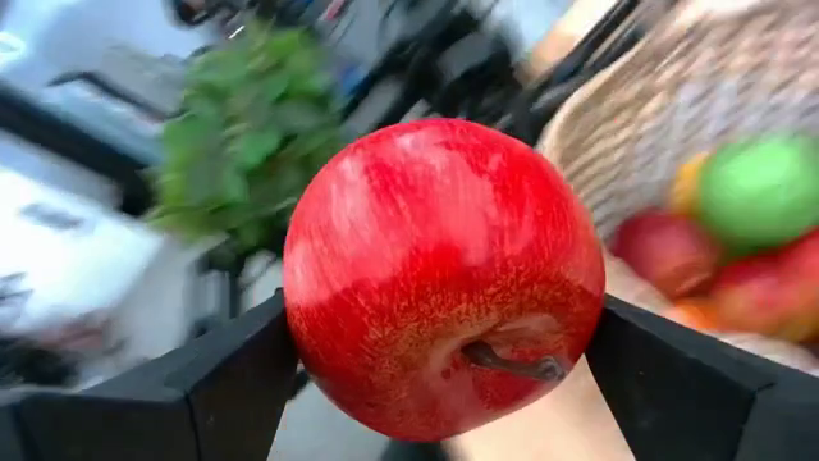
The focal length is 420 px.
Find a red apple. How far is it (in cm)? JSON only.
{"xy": [444, 258], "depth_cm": 7.5}
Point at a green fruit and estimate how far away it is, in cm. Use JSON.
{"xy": [760, 172], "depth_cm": 29.8}
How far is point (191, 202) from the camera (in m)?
0.35
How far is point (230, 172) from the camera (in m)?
0.33
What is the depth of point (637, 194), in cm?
43.1
